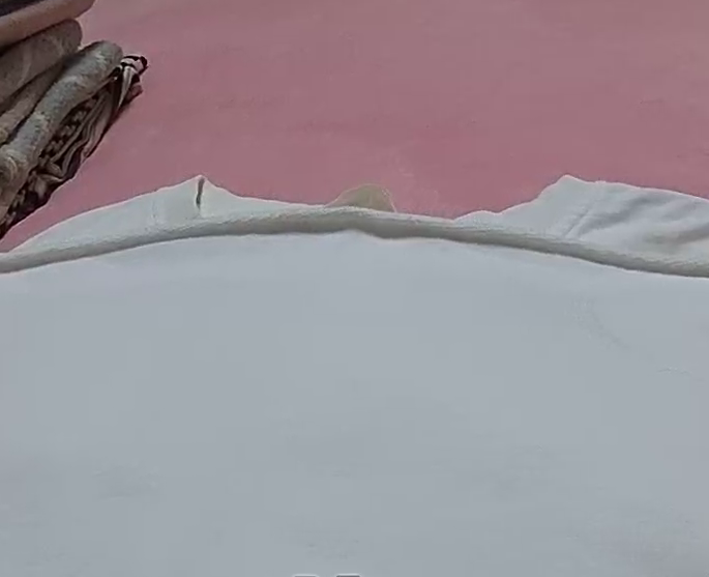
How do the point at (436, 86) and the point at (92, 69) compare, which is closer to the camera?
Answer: The point at (436, 86).
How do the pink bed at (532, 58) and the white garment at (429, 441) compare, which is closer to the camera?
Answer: The white garment.
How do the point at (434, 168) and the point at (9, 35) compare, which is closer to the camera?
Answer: The point at (434, 168).
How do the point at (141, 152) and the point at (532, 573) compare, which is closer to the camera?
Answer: The point at (532, 573).
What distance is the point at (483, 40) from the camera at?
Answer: Approx. 16 inches.
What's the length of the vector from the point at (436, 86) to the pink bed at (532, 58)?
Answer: Approx. 3 inches.
